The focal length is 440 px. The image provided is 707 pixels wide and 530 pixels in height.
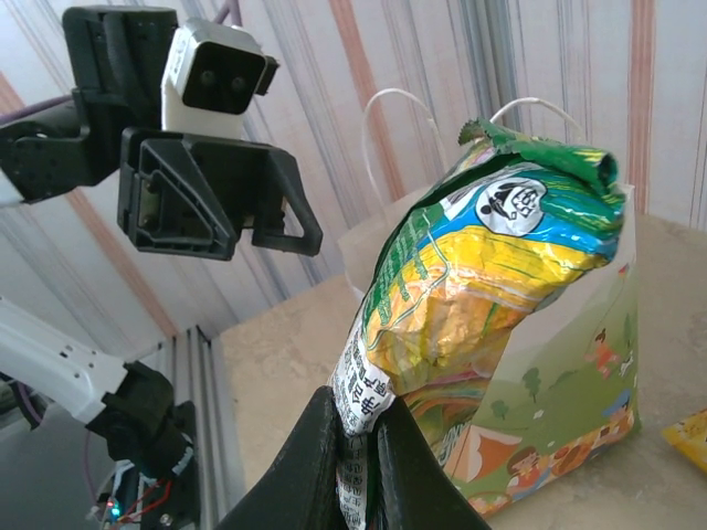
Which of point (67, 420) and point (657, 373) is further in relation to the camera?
point (67, 420)

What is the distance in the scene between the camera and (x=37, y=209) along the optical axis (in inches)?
27.00

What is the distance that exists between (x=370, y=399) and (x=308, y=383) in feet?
1.875

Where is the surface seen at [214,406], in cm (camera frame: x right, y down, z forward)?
(-20.4, 21.6, 64.8)

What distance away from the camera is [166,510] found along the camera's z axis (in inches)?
19.85

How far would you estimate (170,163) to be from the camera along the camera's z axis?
0.745 ft

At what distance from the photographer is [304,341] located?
0.704 m

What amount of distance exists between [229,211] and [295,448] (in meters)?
0.223

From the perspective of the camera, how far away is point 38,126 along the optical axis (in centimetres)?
30.2

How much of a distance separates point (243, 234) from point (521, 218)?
789 mm

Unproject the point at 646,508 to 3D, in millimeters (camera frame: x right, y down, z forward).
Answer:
(249, 207, 363)

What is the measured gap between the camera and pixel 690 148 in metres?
0.576

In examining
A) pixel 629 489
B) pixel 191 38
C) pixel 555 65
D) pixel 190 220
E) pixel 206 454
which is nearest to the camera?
pixel 191 38

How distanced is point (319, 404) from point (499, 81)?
2.935 ft

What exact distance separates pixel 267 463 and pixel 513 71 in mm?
786

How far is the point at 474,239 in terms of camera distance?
0.217 ft

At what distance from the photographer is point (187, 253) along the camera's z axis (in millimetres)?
243

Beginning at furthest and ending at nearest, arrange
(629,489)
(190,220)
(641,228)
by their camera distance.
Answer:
1. (641,228)
2. (629,489)
3. (190,220)

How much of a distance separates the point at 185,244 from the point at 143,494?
45.0 centimetres

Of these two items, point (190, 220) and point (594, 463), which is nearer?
point (190, 220)

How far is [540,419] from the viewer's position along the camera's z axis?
1.069 ft

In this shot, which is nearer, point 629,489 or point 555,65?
point 629,489

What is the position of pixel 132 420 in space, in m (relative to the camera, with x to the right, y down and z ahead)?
(-0.247, 0.178, 0.487)
